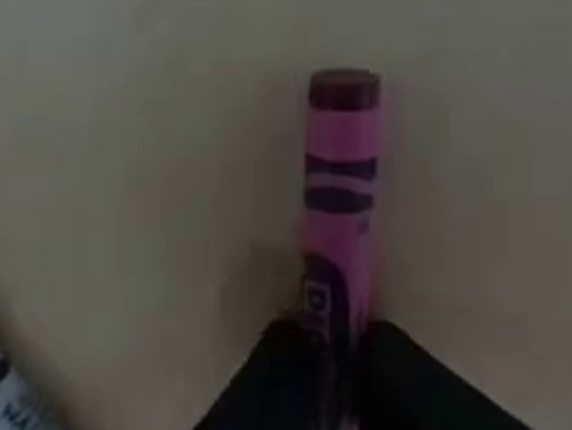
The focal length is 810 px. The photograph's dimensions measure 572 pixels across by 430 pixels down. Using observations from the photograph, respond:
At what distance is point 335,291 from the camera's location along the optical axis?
100 millimetres

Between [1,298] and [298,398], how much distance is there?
0.046 m

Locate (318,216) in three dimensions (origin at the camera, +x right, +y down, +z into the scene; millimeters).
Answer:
(4, 0, 98)

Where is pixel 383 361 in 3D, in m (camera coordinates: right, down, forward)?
(0.011, 0.016, 0.090)

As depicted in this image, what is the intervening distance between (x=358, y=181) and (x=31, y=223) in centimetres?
4.1

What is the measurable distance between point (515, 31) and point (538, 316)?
1.52 inches

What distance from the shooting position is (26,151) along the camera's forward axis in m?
0.098

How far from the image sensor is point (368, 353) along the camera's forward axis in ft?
0.311

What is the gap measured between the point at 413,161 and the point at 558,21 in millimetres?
23

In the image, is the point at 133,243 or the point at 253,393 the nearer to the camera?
the point at 253,393

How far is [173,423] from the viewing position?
11.3 cm

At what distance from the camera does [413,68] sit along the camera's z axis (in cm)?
9.7

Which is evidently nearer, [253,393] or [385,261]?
[253,393]

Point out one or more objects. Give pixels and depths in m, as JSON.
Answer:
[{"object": "magenta crayon", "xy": [335, 193], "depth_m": 0.096}]

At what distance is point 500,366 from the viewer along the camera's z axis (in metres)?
0.113

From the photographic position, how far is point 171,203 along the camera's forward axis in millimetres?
101

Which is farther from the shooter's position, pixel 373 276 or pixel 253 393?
pixel 373 276

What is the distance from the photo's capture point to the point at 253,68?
0.096 meters
